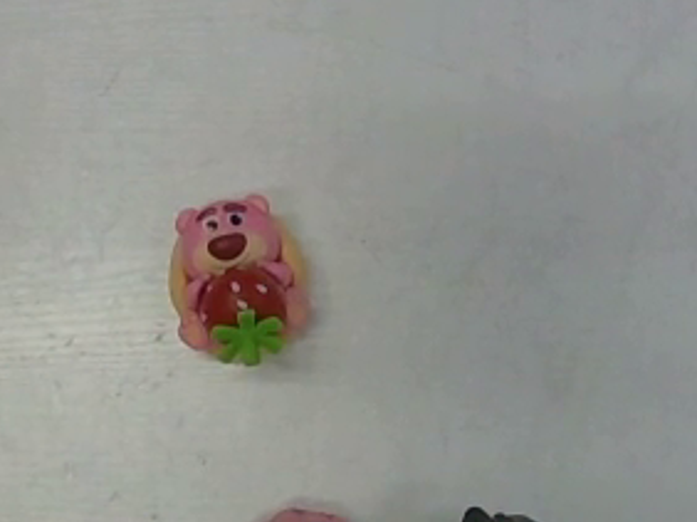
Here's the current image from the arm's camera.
Q: Depth of the strawberry seen at 236,275 from the viewer? In inches, please. A rough figure will do. Leave out the unit.
A: 13
Q: What is the distance between the camera and point 428,441? In inches, please. A rough figure will do. Leave out the unit.
A: 15
Q: Is it point 268,312 or point 493,65 that's closer to the camera?
A: point 268,312
Q: distance camera point 626,263
In inches, please. A rough figure will do. Leave out the unit.
A: 16
Q: How far into the scene is point 465,332, counting from the camera? In inches, please. A rough figure will do. Leave out the unit.
A: 15
Q: Please report the distance between the lens and point 381,55. In inches, please. A rough figure will do. Leave out the unit.
A: 16
